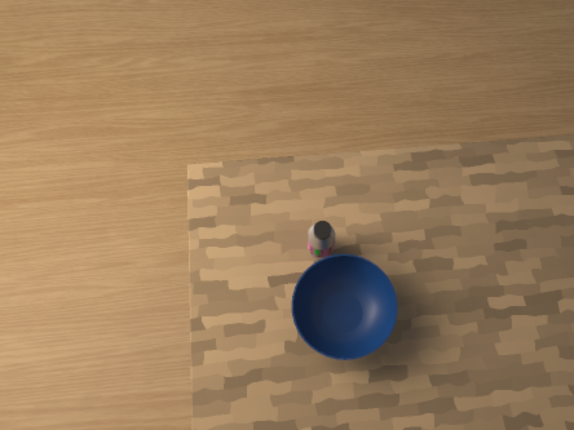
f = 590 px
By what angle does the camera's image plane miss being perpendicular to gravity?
21°
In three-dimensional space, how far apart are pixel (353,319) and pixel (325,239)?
15.2 cm
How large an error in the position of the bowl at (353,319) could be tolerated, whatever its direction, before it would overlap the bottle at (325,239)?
1.4 cm
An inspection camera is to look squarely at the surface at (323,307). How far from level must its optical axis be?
84°
